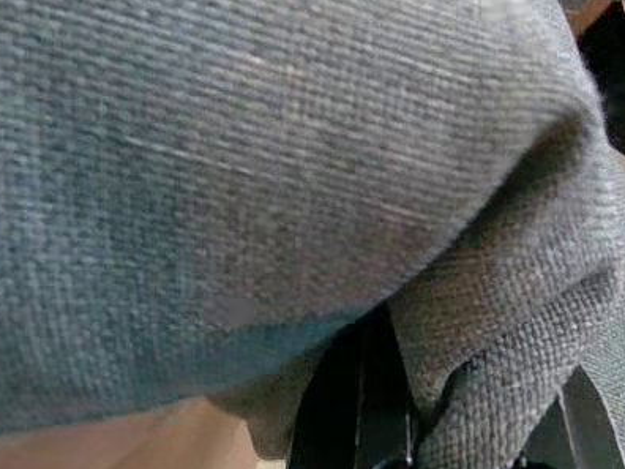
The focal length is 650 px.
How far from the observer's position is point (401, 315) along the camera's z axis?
0.067 metres

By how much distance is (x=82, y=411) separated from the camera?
0.219 ft

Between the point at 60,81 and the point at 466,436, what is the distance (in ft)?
0.157

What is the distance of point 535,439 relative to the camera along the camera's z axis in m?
0.064

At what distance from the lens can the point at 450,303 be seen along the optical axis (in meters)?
0.063

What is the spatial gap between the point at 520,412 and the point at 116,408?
40 mm

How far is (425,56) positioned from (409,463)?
39 millimetres

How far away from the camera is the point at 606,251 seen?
61 millimetres

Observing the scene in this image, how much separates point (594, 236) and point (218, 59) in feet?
0.126

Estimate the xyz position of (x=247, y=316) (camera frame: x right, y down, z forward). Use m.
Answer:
(-0.006, 0.008, 0.063)

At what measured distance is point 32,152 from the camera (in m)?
0.055

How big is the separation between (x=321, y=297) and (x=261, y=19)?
0.026m

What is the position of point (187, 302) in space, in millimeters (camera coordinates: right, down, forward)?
(-11, 6, 60)

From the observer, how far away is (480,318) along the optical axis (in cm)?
6.2

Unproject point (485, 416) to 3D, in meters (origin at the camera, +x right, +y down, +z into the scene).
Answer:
(0.017, 0.017, 0.061)

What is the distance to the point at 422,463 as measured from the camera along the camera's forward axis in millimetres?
64

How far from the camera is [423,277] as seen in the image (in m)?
0.065

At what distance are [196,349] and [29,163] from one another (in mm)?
23
